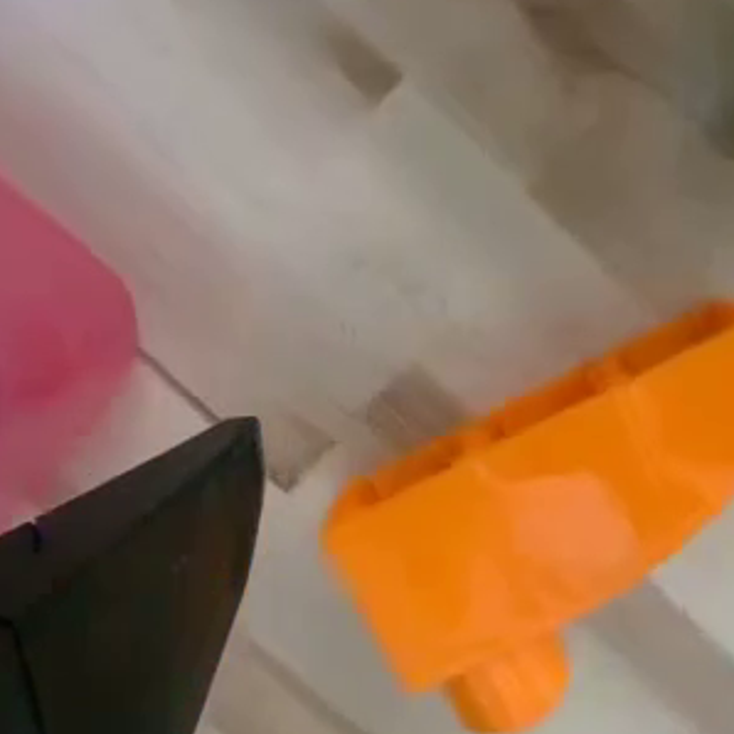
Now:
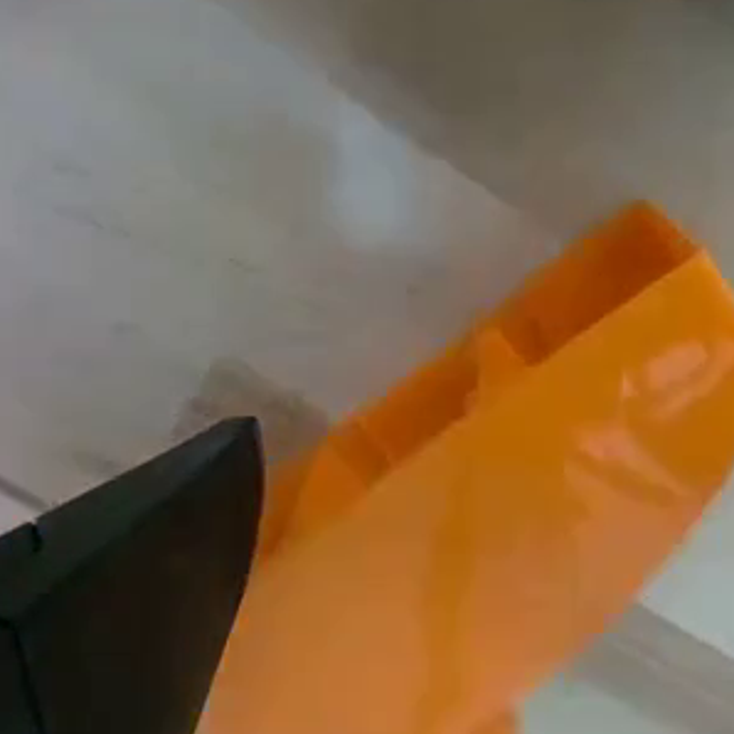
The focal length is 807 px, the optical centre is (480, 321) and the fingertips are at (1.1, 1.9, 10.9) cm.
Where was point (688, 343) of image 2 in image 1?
out of view
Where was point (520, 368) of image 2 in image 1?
[622, 378]
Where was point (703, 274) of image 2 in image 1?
out of view
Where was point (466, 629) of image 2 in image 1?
[534, 566]
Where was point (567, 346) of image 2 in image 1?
[657, 367]
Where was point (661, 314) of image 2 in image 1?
[722, 352]
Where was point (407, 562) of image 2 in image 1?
[504, 508]
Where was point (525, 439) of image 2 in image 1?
[617, 426]
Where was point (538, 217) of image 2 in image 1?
[643, 299]
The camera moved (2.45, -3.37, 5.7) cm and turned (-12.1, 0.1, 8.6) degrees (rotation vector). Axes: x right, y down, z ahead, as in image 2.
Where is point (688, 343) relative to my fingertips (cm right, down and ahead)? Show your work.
Same point in image 1: out of view, so can't triangulate
Depth by eye ≈ 9.8 cm
Right of the camera = (x − centre x) × depth ÷ focal length = (688 − 480) × 9.8 ÷ 807 = 2.5 cm
Down from the camera = (y − centre y) × depth ÷ focal length = (343 − 321) × 9.8 ÷ 807 = 0.3 cm
Offset = (right, down, depth) − fingertips = (2.5, 0.3, 9.8) − (1.1, 1.9, 10.9) = (1.4, -1.6, -1.1) cm
Between the fingers? no
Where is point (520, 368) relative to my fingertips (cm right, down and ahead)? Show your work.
Same point in image 1: (622, 378)
Lens distortion: small
Corrected for the turn = (622, 378) rotated by (12.1, -0.1, -8.6) degrees = (616, 185)
Shift in y = 185 − 368 = -183 px
Pixels from centre = 185 − 321 = -136 px
Depth = (focal length × move down − pixels from centre × move ahead) ÷ shift = (807 × (-3.37) − (-136) × 5.7) ÷ (-183) = (-2719.59 − (-775.2)) ÷ (-183) = -1944.39 ÷ (-183) = 10.6 cm
Right of the camera = (x − centre x) × depth ÷ focal length = (520 − 480) × 10.6 ÷ 807 = 0.5 cm
Down from the camera = (y − centre y) × depth ÷ focal length = (368 − 321) × 10.6 ÷ 807 = 0.6 cm
Offset = (right, down, depth) − fingertips = (0.5, 0.6, 10.6) − (1.1, 1.9, 10.9) = (-0.6, -1.3, -0.3) cm
Between the fingers? maybe
